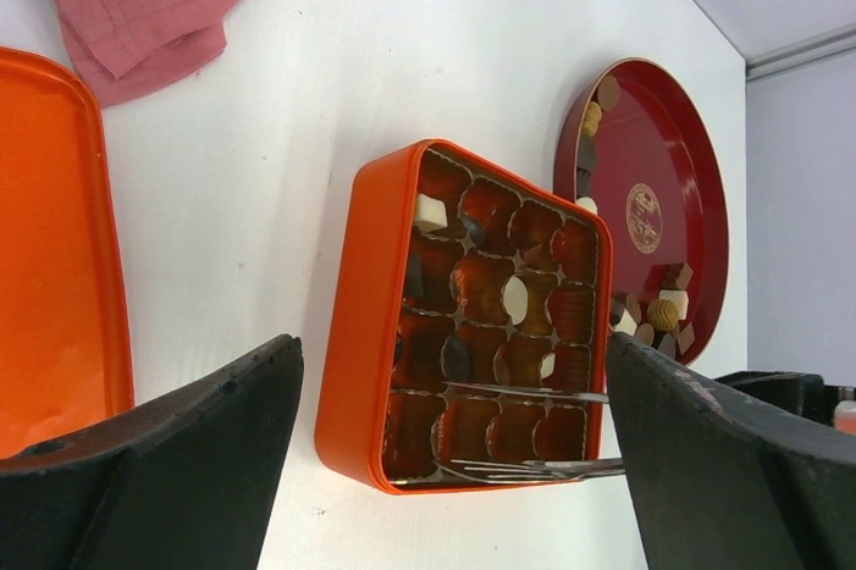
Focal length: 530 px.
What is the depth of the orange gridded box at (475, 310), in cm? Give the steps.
True size ≈ 18.5 cm
Edge pixels: (449, 491), (497, 166)
Size in pixels = sqrt((497 - 449)^2 + (491 - 166)^2) = 329 px
Distance = focal length * true size / size in pixels = 530 * 18.5 / 329 = 29.8 cm
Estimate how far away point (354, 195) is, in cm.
30.6
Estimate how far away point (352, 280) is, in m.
0.287
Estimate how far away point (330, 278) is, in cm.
29.6
